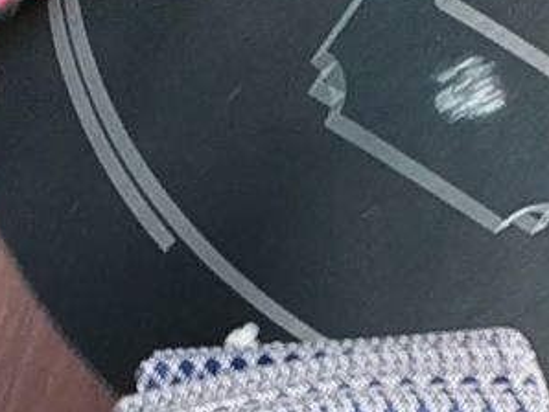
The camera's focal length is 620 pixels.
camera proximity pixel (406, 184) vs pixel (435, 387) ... pixel (435, 387)
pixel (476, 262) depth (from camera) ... 7 inches
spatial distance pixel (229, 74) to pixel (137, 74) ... 1 inch
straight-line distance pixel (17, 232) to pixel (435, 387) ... 6 inches
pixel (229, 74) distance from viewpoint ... 7 inches
